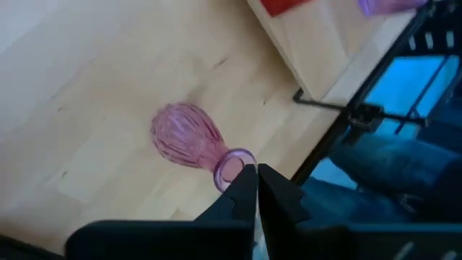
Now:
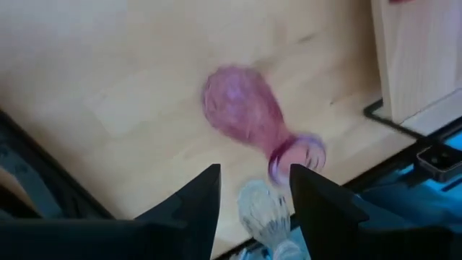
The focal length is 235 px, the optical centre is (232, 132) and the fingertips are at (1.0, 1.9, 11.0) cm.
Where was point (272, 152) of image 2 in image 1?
[214, 169]
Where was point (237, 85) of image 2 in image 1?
[177, 120]
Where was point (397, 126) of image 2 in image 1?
[321, 104]
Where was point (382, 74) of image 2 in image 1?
[292, 69]
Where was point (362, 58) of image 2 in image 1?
[272, 59]
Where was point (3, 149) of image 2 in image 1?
out of view
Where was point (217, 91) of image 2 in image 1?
[163, 129]
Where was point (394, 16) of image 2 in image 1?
[280, 26]
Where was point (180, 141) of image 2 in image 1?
[147, 183]
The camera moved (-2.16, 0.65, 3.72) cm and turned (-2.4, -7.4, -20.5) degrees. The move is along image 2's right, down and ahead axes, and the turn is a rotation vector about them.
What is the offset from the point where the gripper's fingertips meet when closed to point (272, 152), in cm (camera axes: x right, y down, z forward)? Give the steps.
Same point in image 1: (214, 169)
Lens distortion: small
Without the rotation = (214, 169) rotated by (2.4, 7.4, 20.5) degrees = (234, 156)
Parallax in x = 234 - 272 = -38 px
Pixels from centre = 234 - 232 = 2 px
Depth = (focal length * move right - pixels from centre * move ahead) / parallax = (235 * (-2.16) - 2 * 3.72) / (-38) = (-507.6 - 7.44) / (-38) = -515.04 / (-38) = 13.6 cm
Right of the camera = (x - centre x) * depth / focal length = (272 - 232) * 13.6 / 235 = 2.3 cm
Down from the camera = (y - centre y) * depth / focal length = (152 - 132) * 13.6 / 235 = 1.2 cm
Offset = (right, down, depth) - fingertips = (2.3, 1.2, 13.6) - (1.0, 1.9, 11.0) = (1.3, -0.7, 2.6) cm
If I closed now, would that point be between the fingertips? no
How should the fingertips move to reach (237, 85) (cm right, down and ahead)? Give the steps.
Same point in image 1: (177, 120)
Lens distortion: small
Without the rotation = (177, 120) rotated by (2.4, 7.4, 20.5) degrees = (217, 98)
Parallax in x = 217 - 237 = -20 px
Pixels from centre = 217 - 232 = -15 px
Depth = (focal length * move right - pixels from centre * move ahead) / parallax = (235 * (-2.16) - (-15) * 3.72) / (-20) = (-507.6 - (-55.8)) / (-20) = -451.8 / (-20) = 22.6 cm
Right of the camera = (x - centre x) * depth / focal length = (237 - 232) * 22.6 / 235 = 0.5 cm
Down from the camera = (y - centre y) * depth / focal length = (85 - 132) * 22.6 / 235 = -4.5 cm
Offset = (right, down, depth) - fingertips = (0.5, -4.5, 22.6) - (1.0, 1.9, 11.0) = (-0.5, -6.4, 11.6) cm
If I closed now, would that point be between the fingertips? no
